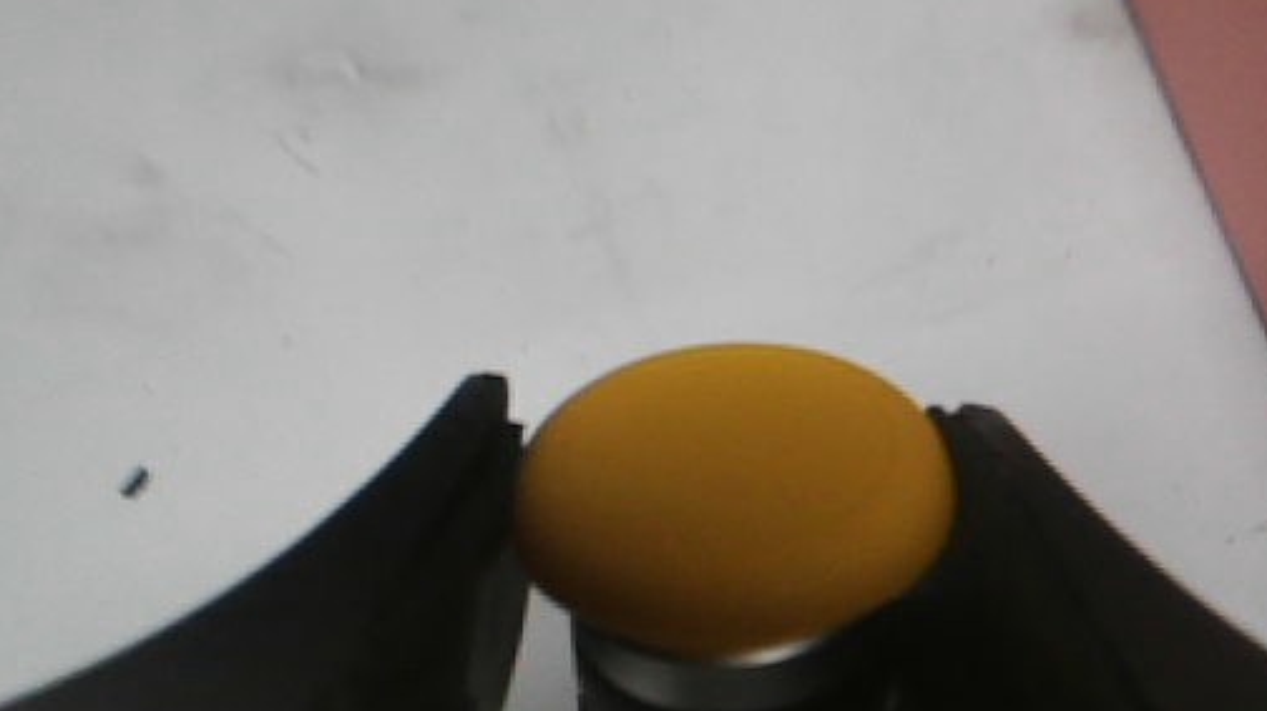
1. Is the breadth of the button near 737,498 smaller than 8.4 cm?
Yes.
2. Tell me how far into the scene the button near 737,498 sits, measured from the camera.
10.3 cm or so.
